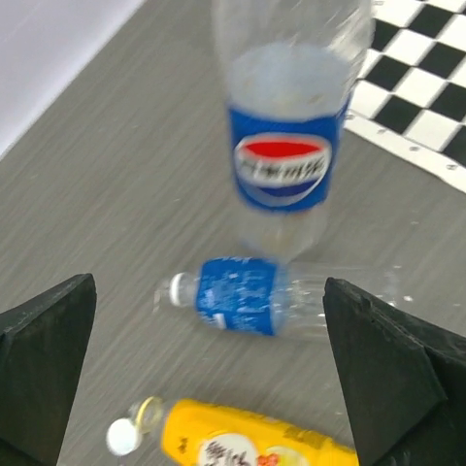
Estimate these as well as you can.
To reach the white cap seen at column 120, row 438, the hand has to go left.
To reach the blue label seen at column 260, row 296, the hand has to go right.
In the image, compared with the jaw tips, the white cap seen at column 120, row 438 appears lower.
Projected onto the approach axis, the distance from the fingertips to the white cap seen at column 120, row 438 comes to 2 centimeters.
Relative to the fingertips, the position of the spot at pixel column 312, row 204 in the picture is higher.
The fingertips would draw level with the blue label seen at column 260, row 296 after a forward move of 10 centimeters.
